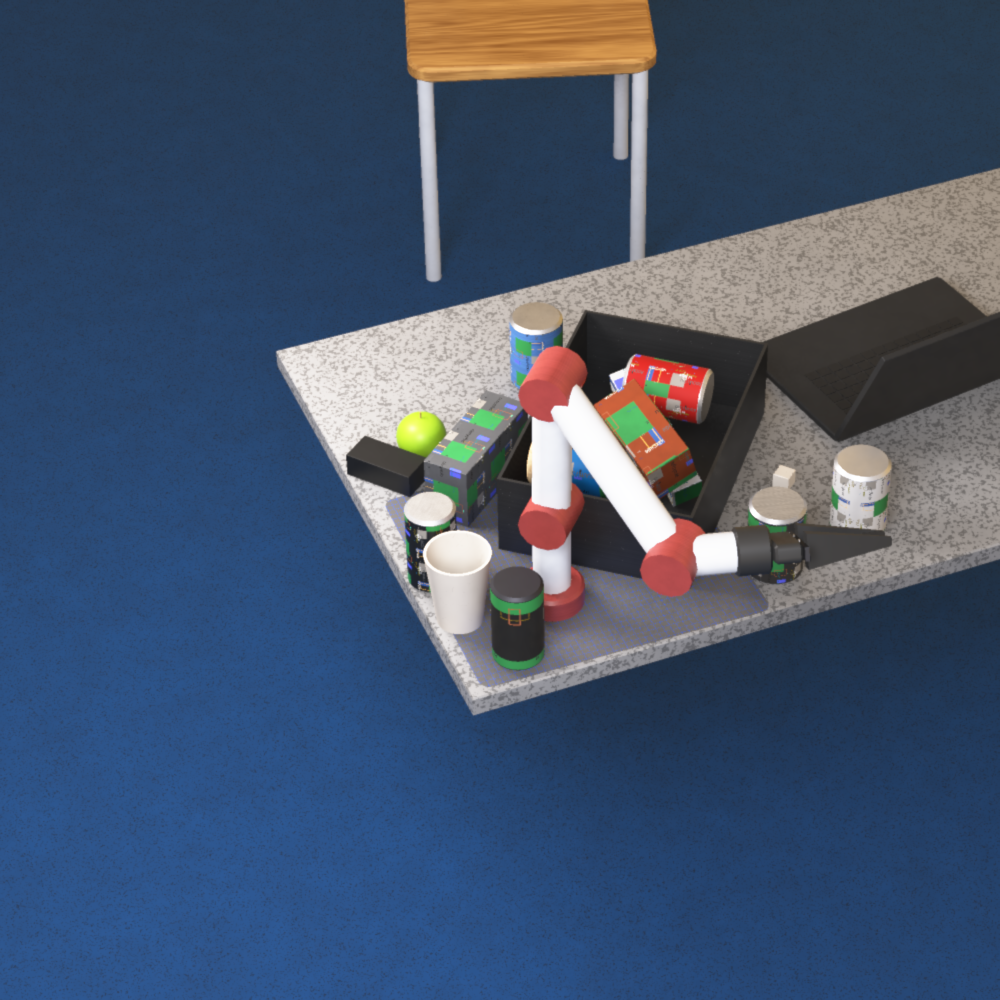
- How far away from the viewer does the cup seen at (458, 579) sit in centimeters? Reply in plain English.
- The cup seen at (458, 579) is at a depth of 340 centimetres.
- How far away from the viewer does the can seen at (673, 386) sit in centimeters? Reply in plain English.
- The can seen at (673, 386) is at a depth of 362 centimetres.
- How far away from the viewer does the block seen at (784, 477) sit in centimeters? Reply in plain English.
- The block seen at (784, 477) is at a depth of 367 centimetres.
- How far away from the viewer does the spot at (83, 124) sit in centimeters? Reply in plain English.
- The spot at (83, 124) is at a depth of 555 centimetres.
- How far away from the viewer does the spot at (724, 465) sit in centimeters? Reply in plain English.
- The spot at (724, 465) is at a depth of 360 centimetres.
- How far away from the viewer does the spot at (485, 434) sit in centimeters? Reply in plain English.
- The spot at (485, 434) is at a depth of 364 centimetres.
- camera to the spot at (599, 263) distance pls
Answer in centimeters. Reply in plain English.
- The spot at (599, 263) lies at roughly 515 centimetres from the camera.
